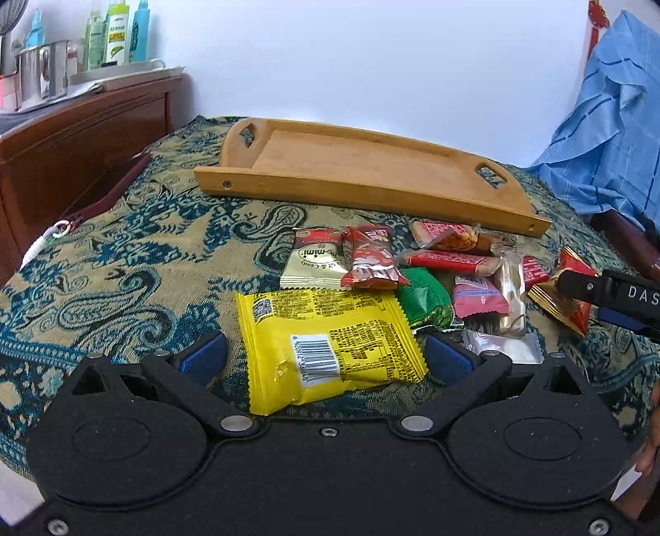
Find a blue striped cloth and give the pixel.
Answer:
(610, 123)

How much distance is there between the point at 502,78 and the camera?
1.922ft

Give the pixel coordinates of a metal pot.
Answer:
(41,69)

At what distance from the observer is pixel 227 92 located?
60.8 centimetres

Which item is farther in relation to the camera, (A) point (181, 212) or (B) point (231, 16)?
(B) point (231, 16)

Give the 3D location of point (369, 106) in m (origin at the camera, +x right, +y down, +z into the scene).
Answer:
(0.093, -0.356, 0.644)

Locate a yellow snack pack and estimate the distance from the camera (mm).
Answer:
(330, 342), 146 mm

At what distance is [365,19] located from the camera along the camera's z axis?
0.518 metres

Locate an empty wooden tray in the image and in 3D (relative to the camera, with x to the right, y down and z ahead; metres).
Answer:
(371,185), at (0.037, -0.066, 0.264)

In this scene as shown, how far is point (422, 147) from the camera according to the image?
484mm

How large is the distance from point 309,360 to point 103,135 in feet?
1.372

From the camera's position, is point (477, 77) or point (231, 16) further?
point (477, 77)

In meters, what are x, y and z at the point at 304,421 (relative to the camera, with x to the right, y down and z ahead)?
(-0.005, 0.036, 0.062)

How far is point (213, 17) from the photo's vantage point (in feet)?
1.616

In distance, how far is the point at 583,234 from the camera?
14.60 inches

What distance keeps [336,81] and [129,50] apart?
19.04 inches

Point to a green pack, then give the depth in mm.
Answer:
[425, 300], 166 mm

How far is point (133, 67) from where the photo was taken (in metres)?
0.356

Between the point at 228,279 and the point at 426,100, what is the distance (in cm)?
66.1

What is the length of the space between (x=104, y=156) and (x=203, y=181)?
23.5 centimetres

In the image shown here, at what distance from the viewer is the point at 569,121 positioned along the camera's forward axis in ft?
1.986

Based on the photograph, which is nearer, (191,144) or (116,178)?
(116,178)

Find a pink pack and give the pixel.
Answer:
(478, 297)
